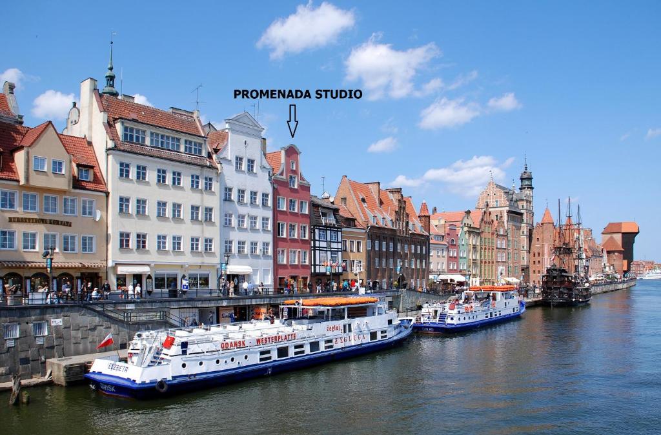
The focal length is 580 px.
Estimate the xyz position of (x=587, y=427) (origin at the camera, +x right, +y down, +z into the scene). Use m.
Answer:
(13.62, 11.12, 30.62)

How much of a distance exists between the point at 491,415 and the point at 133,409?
19.9m

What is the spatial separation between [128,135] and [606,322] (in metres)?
66.0

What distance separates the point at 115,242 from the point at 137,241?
2160 millimetres

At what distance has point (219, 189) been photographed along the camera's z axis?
5781 centimetres

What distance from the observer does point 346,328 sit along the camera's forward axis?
1971 inches

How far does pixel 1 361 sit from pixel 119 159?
64.4ft

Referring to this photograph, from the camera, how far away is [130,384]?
33312 millimetres

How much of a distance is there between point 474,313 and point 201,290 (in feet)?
119

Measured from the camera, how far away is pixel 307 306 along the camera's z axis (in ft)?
160

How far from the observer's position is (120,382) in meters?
33.4

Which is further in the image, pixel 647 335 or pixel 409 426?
pixel 647 335

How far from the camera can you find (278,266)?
64562 millimetres

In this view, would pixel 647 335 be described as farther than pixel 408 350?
Yes

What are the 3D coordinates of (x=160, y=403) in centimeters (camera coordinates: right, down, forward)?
(-991, 1082, 3372)

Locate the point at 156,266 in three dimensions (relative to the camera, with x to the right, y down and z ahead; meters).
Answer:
(-15.54, 4.41, 51.69)

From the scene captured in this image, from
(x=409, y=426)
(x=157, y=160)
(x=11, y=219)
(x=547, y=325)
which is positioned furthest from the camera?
(x=547, y=325)

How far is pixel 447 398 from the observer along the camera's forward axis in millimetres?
35594

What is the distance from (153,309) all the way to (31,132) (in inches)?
650

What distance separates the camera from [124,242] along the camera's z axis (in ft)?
161

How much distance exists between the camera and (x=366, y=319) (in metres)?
52.0

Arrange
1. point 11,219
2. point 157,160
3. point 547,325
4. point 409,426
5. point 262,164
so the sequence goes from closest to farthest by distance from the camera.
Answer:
1. point 409,426
2. point 11,219
3. point 157,160
4. point 262,164
5. point 547,325

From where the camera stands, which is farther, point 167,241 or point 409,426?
point 167,241
